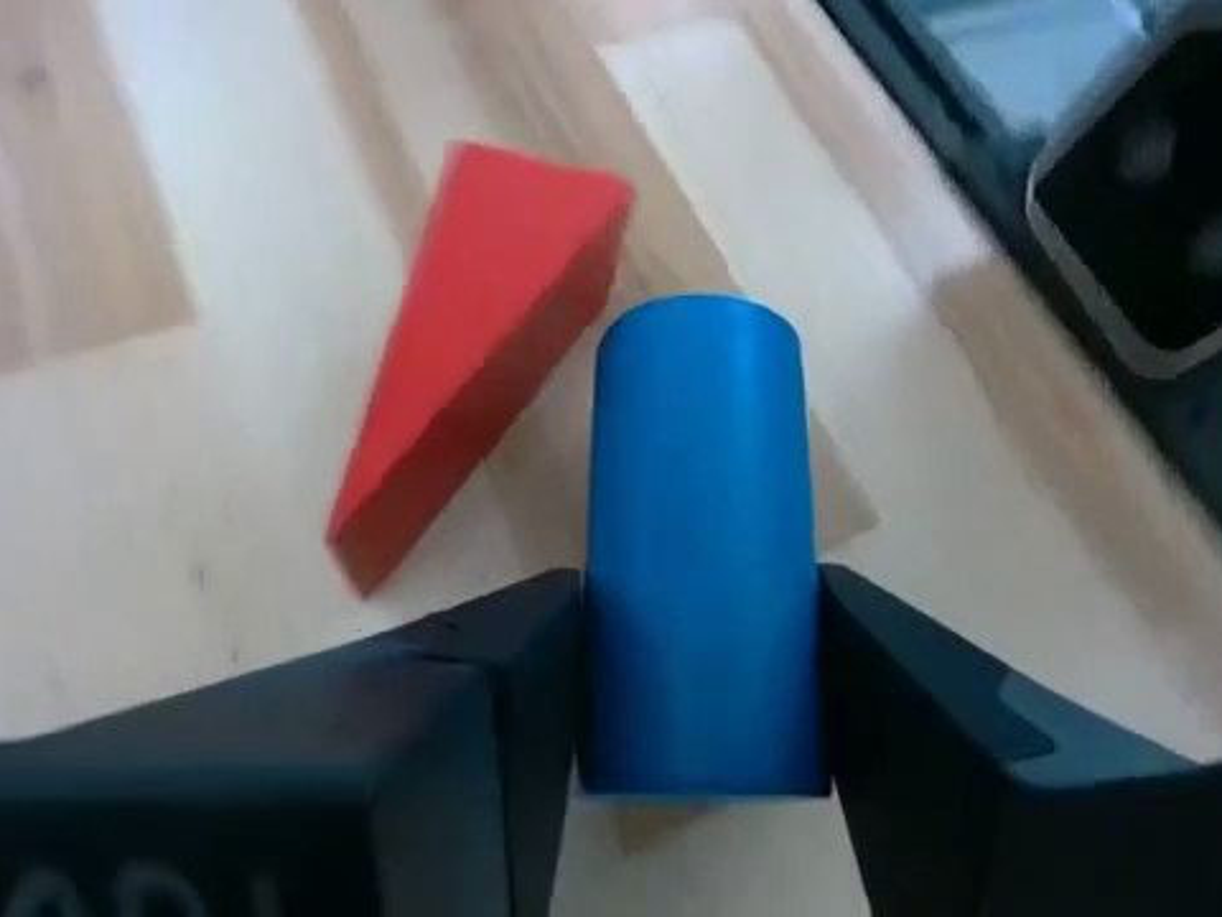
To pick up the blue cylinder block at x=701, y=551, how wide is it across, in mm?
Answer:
27mm.
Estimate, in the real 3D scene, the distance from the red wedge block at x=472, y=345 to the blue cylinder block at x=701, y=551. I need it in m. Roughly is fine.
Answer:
0.04m.
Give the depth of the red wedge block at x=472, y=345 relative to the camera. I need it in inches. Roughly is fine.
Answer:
4in.
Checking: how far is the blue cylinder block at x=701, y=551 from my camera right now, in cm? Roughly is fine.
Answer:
9cm.
